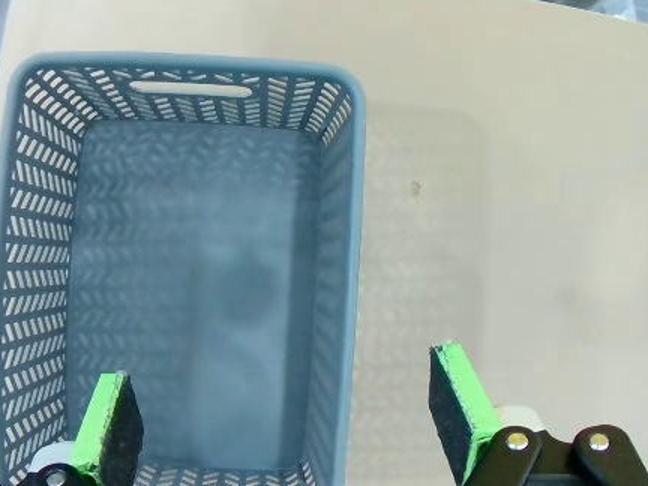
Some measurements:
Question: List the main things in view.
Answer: Blue-grey basket, pale tabletop, gripper fingers

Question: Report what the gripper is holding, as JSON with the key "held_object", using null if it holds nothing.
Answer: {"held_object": null}

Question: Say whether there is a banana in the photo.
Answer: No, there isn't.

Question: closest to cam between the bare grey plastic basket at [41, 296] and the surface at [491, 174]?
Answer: bare grey plastic basket at [41, 296]

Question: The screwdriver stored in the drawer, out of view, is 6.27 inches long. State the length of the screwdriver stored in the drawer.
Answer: The screwdriver is 6.27 inches long.

